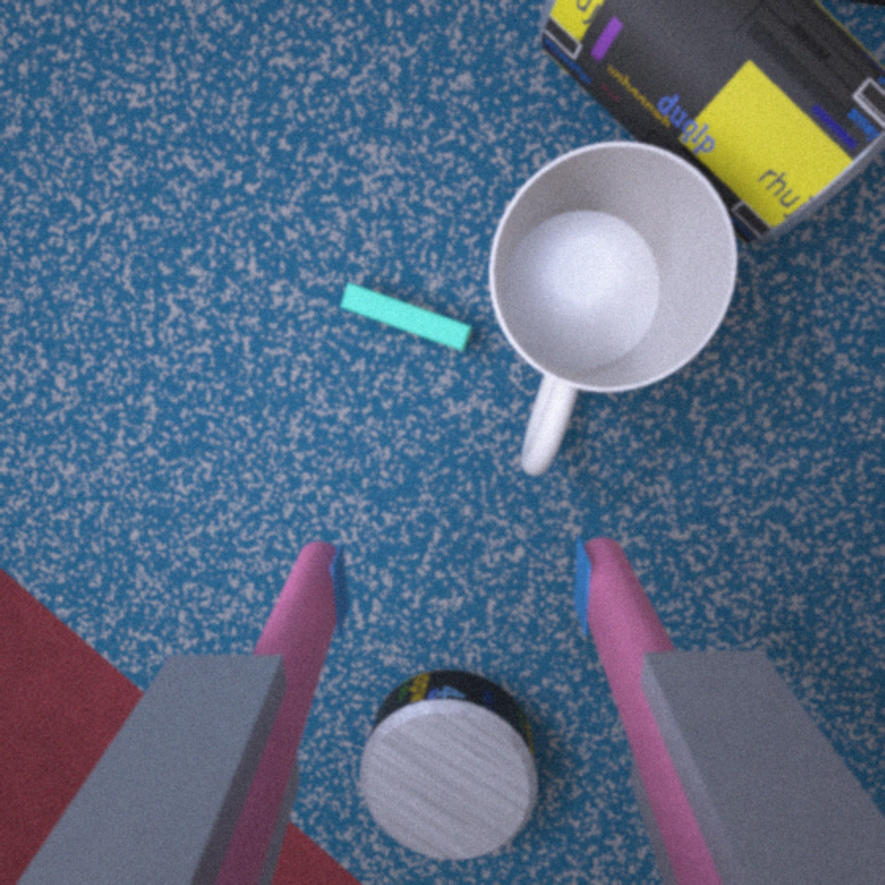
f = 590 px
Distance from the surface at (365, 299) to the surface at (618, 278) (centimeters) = 11.4
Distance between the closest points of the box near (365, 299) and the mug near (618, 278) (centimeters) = 1.3
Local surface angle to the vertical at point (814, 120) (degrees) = 78
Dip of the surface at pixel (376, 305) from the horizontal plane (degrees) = 0
